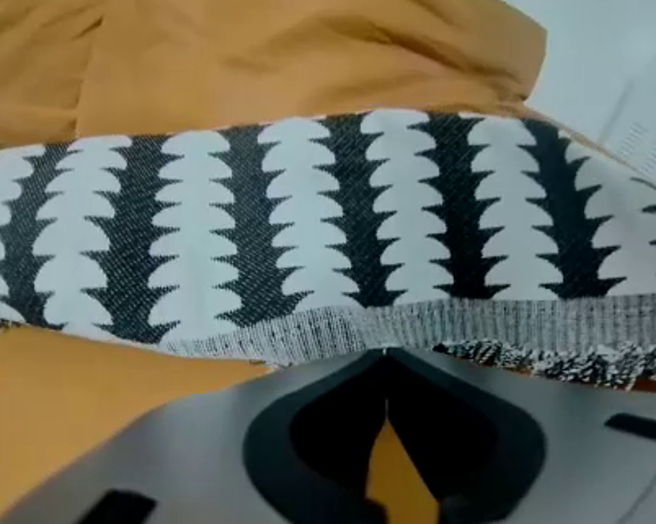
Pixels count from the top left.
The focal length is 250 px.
How far away from the viewer does point column 511, row 433 sit?
Measured from the camera, point column 511, row 433 is 4.4 centimetres away.
How far away from the viewer does point column 271, row 400 sit?
Measured from the camera, point column 271, row 400 is 7.5 centimetres away.
How far away from the viewer does point column 305, row 405 sit?
Measured from the camera, point column 305, row 405 is 7.1 centimetres away.
How far away from the viewer does point column 276, row 415 sit?
Measured from the camera, point column 276, row 415 is 6.7 centimetres away.
How far away from the viewer does point column 217, row 426 sit?
Measured from the camera, point column 217, row 426 is 6.2 centimetres away.
What's the spatial distance between point column 305, row 405 and point column 217, row 426?
The segment joining point column 305, row 405 and point column 217, row 426 has a length of 2.5 centimetres.
